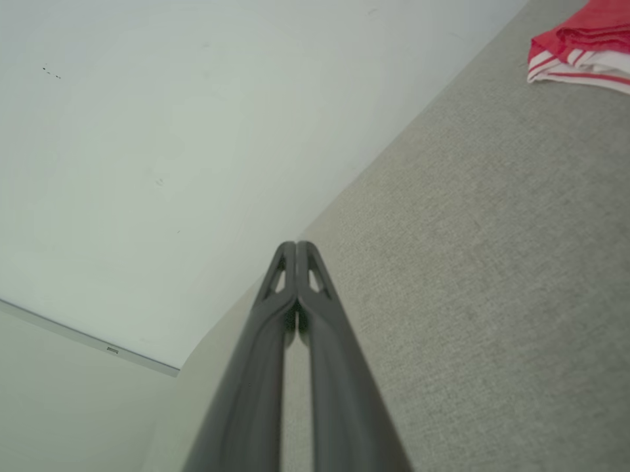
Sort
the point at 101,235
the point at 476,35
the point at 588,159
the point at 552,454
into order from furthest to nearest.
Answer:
the point at 101,235 > the point at 476,35 > the point at 588,159 > the point at 552,454

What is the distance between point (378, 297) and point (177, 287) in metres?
0.744

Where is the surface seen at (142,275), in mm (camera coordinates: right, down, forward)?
(-471, 106, 842)

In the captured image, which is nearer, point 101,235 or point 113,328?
point 101,235

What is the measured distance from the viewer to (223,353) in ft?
1.727

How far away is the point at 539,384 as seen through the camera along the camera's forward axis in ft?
0.500

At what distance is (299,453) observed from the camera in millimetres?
253

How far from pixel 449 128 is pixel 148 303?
35.92 inches

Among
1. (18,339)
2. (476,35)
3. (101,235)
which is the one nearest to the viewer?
(476,35)

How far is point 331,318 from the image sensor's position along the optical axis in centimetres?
7.3

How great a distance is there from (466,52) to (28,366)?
4.345 ft

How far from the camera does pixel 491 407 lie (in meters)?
0.164

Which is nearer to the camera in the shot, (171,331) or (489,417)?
(489,417)

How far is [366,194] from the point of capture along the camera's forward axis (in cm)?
38.1

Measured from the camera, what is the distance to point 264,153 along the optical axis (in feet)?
2.068

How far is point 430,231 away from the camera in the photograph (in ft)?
0.834

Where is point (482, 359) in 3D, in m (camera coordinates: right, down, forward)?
(0.090, 0.067, 0.177)

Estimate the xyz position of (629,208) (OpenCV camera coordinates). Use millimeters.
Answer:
(150, -13, 156)

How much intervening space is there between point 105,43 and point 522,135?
64.3 centimetres

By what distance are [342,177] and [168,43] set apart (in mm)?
392

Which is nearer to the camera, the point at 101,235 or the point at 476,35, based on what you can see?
the point at 476,35

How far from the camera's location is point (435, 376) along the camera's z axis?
0.194 m

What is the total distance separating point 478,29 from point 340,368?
2.013ft
